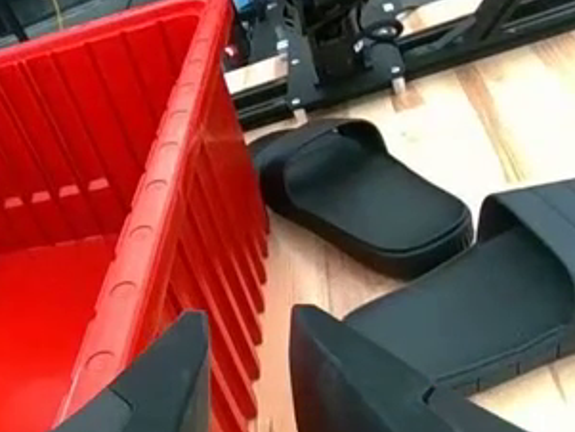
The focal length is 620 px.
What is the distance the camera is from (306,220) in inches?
21.53

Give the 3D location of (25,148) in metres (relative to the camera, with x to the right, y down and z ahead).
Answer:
(-0.252, -0.066, 0.568)

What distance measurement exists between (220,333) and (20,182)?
0.345m

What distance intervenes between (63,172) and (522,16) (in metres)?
0.520

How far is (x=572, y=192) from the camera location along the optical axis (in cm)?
40.9

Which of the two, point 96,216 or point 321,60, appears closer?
point 96,216

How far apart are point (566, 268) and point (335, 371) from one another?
31.7 centimetres

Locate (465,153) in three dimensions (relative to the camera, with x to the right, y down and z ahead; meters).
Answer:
(0.155, -0.055, 0.579)

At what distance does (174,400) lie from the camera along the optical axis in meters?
0.069

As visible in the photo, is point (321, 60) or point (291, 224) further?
point (321, 60)

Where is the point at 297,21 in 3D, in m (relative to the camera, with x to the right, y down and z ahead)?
(0.007, -0.205, 0.666)

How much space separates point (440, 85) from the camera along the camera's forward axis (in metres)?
0.695

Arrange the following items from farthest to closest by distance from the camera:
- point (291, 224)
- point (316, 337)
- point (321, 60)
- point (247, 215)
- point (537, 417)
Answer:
1. point (321, 60)
2. point (291, 224)
3. point (247, 215)
4. point (537, 417)
5. point (316, 337)

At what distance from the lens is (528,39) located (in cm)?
69.9

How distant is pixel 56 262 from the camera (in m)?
0.605

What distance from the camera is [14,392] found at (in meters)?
0.472

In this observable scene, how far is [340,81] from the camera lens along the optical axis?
72.1 centimetres

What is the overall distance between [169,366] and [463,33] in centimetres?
69.1

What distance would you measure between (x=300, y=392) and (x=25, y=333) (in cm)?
49.9

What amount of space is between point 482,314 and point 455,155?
0.220 metres

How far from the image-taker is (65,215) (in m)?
0.610

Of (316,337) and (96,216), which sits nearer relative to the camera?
(316,337)

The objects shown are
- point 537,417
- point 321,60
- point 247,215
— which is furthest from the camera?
point 321,60
